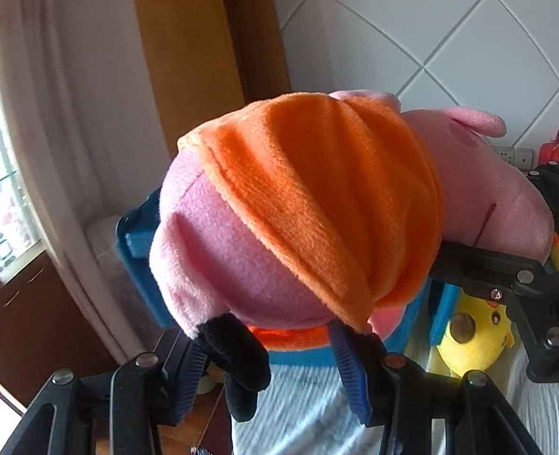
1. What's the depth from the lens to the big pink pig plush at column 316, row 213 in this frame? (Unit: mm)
Approximately 74 millimeters.
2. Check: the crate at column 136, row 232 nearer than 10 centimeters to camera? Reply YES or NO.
NO
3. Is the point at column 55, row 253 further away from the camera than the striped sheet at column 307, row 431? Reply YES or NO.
YES
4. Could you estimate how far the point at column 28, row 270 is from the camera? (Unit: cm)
It's about 87.6 centimeters away.
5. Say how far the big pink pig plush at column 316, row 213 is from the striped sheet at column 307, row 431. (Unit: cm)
I'd say 40.3 centimeters.
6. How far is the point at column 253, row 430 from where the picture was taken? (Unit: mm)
The camera is 358 millimeters from the point at column 253, row 430.
